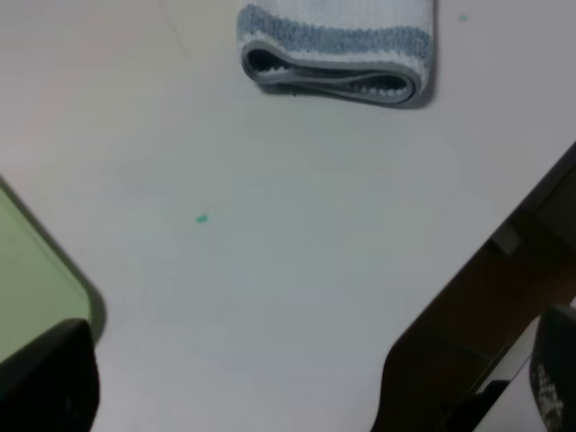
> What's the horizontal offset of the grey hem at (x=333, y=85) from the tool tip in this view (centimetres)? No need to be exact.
For the grey hem at (x=333, y=85): 3 centimetres right.
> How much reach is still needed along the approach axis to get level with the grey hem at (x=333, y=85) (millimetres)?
I'd say 374 millimetres.
